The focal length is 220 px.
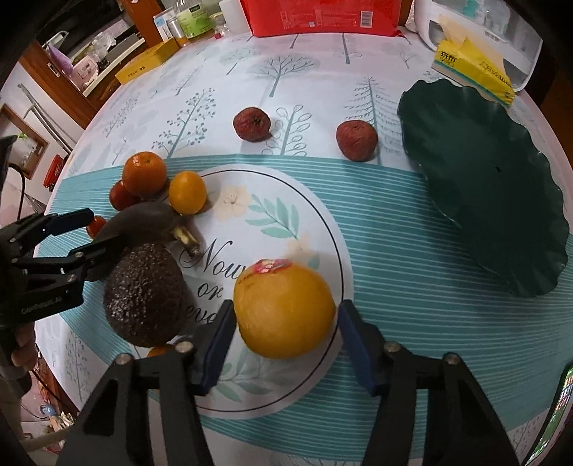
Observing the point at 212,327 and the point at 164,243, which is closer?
the point at 212,327

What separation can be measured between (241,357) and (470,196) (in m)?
0.211

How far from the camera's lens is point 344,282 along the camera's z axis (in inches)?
5.30

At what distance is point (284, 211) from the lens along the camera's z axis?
0.508 feet

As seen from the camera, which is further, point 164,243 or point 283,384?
point 164,243

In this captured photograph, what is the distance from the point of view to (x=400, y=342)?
11.8 centimetres

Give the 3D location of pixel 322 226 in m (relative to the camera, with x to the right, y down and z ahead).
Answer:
(0.024, -0.013, 0.147)

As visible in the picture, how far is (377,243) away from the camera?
0.138 metres

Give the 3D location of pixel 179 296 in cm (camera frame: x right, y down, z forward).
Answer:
(-6.5, 3.1, 11.9)

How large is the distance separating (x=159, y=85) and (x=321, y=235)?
0.417 meters

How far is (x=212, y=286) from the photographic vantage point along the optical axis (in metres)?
0.148

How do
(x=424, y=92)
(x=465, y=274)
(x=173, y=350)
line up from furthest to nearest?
(x=424, y=92), (x=465, y=274), (x=173, y=350)

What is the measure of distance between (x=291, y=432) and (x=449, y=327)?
130mm

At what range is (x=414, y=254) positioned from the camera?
0.132 metres

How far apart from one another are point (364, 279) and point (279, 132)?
0.471 feet

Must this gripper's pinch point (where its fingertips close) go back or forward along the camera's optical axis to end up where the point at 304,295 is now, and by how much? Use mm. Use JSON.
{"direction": "back", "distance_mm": 37}

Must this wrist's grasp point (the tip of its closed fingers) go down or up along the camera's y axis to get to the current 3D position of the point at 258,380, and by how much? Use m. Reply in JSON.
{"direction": "down", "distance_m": 0.052}

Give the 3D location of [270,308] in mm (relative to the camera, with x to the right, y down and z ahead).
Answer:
(-7, 26, 89)

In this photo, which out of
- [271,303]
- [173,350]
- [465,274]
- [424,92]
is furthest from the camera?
[424,92]

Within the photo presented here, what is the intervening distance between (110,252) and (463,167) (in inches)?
11.92

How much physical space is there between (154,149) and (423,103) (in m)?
0.296

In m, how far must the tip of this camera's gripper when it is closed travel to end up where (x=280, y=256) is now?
0.035

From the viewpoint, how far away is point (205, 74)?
248mm

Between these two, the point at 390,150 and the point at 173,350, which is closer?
the point at 173,350

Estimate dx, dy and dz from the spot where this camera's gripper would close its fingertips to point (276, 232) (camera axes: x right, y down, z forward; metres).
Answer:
(-0.009, -0.046, 0.022)

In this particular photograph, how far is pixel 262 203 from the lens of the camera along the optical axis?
0.160 metres

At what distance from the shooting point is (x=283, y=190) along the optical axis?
0.160 m
